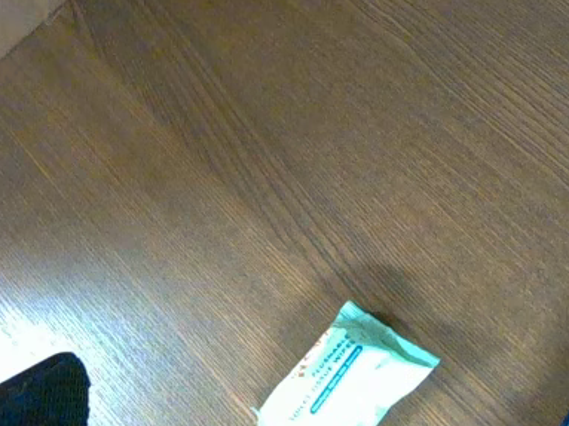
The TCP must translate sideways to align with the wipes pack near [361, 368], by 3 mm to the right.
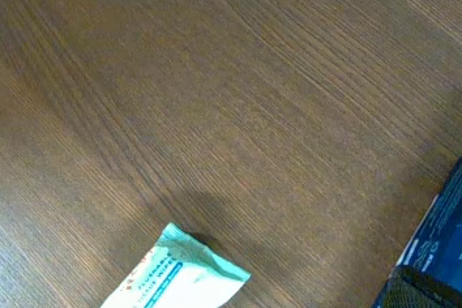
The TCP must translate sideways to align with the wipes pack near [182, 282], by 3 mm to the right.
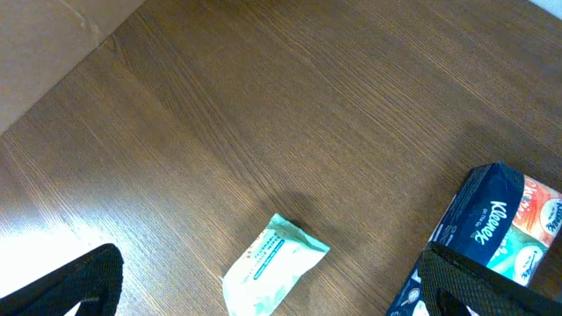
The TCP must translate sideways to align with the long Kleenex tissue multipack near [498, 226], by 199 mm to the right.
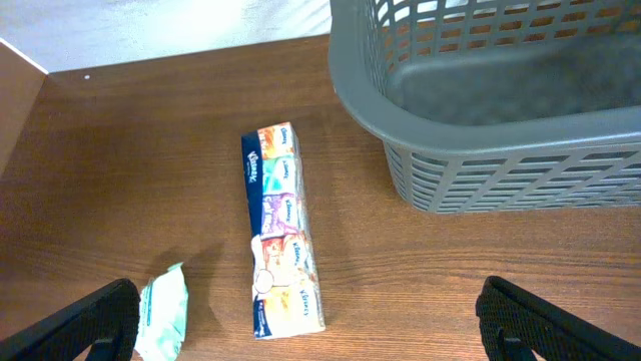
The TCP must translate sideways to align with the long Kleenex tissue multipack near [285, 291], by 39 mm to the left.
